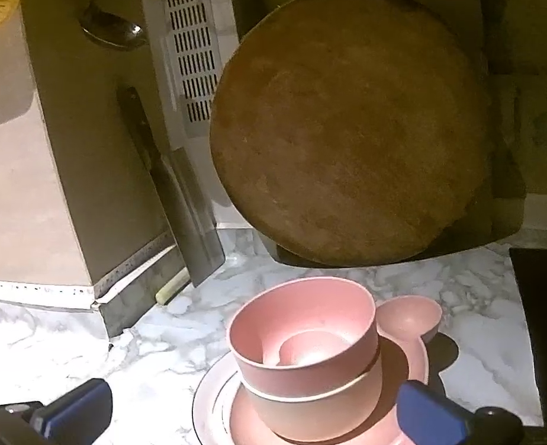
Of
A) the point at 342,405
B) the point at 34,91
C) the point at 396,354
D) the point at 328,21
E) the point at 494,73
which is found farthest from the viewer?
the point at 494,73

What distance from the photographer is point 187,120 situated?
66.5 centimetres

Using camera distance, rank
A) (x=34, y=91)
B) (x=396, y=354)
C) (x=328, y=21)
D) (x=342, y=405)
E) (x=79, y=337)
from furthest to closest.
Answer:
(x=79, y=337)
(x=328, y=21)
(x=34, y=91)
(x=396, y=354)
(x=342, y=405)

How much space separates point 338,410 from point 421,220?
371 mm

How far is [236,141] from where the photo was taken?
0.573m

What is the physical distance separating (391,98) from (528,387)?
14.59 inches

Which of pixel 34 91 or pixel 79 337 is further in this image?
pixel 79 337

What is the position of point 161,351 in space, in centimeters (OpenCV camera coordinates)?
(-13.3, 15.1, 49.9)

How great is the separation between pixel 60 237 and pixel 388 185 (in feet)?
1.406

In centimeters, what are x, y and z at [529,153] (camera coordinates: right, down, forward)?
(41.3, -12.3, 62.6)

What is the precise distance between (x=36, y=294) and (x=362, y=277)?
0.464m

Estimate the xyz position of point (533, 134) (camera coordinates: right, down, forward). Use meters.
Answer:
(0.414, -0.153, 0.613)

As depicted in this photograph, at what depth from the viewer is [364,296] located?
0.328m

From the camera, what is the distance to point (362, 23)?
497 millimetres

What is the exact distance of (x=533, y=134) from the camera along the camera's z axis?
24.10 inches

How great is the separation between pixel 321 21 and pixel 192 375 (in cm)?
43.9

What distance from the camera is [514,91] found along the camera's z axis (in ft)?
1.969

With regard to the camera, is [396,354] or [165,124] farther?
[165,124]

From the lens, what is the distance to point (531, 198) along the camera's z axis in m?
0.646

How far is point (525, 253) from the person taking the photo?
0.584 metres

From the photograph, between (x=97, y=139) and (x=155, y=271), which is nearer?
(x=97, y=139)

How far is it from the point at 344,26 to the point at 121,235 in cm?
39.8

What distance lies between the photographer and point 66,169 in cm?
48.5
